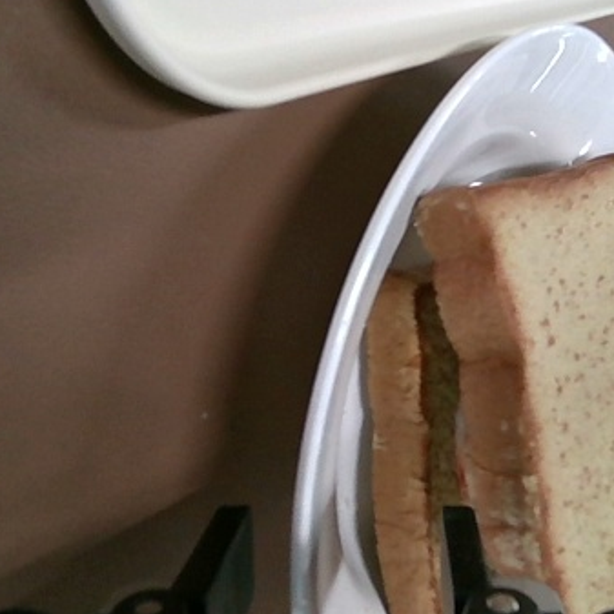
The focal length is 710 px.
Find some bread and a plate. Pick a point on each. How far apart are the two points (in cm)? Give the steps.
Bread: pixel (410, 361), depth: about 18.1 cm
Plate: pixel (549, 101), depth: about 21.6 cm
Offset in the image plane: about 8.7 cm
Depth offset = 21.6 - 18.1 = 3.5 cm
Distance = sqrt(offset in the image plane^2 + depth offset^2) = sqrt(8.7^2 + 3.5^2) = 9.4 cm
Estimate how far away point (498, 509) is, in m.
0.171
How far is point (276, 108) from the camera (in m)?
0.154
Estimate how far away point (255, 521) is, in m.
0.173
